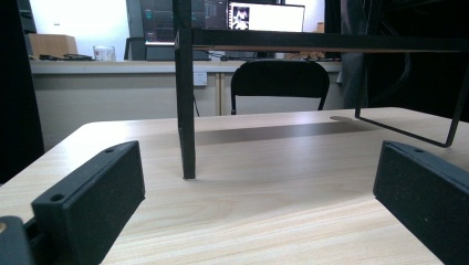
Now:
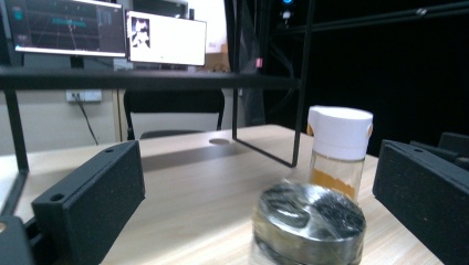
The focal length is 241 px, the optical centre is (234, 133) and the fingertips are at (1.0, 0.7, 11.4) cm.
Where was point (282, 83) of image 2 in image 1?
[434, 44]
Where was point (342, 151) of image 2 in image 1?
out of view
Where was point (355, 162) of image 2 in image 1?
out of view
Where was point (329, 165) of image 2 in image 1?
out of view
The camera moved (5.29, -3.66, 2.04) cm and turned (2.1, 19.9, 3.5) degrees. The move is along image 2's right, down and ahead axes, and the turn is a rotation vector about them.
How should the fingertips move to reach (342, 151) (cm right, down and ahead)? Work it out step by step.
Same point in image 1: out of view, so can't triangulate
Estimated depth ≈ 22.3 cm
Right of the camera = (x - centre x) × depth / focal length = (342 - 234) × 22.3 / 241 = 10.0 cm
Down from the camera = (y - centre y) × depth / focal length = (151 - 133) × 22.3 / 241 = 1.7 cm
From the fingertips = (right, down, depth) - fingertips = (10.0, 1.7, 22.3) - (1.0, 0.7, 11.4) = (9.0, 1.0, 10.9) cm
Between the fingers? no
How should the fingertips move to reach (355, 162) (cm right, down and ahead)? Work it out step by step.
Same point in image 1: out of view, so can't triangulate
Estimated depth ≈ 22.6 cm
Right of the camera = (x - centre x) × depth / focal length = (355 - 234) × 22.6 / 241 = 11.3 cm
Down from the camera = (y - centre y) × depth / focal length = (162 - 133) × 22.6 / 241 = 2.7 cm
From the fingertips = (right, down, depth) - fingertips = (11.3, 2.7, 22.6) - (1.0, 0.7, 11.4) = (10.3, 2.0, 11.2) cm
Between the fingers? no
